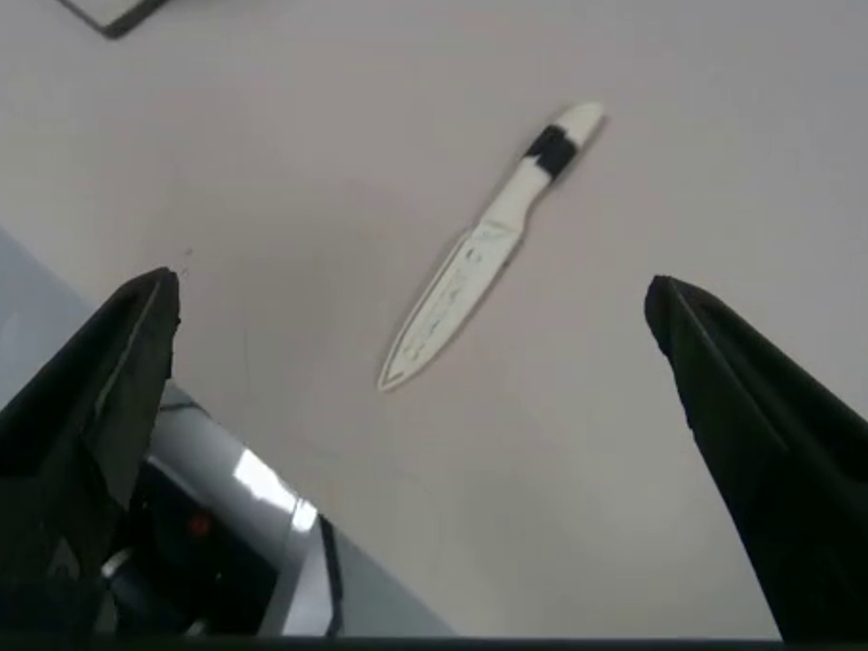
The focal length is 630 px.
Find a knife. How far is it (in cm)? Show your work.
Pixel: (480, 252)
Opposite edges: (468, 232), (507, 259)
Apparent span = sqrt((507 - 468)^2 + (259 - 232)^2) = 47 px
Actual span ≈ 2.6 cm
Distance from the camera = focal length * actual span / apparent span = 630 * 2.6 / 47 = 34.9 cm
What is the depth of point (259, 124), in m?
0.379
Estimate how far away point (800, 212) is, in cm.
33.1
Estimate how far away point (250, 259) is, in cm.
34.7
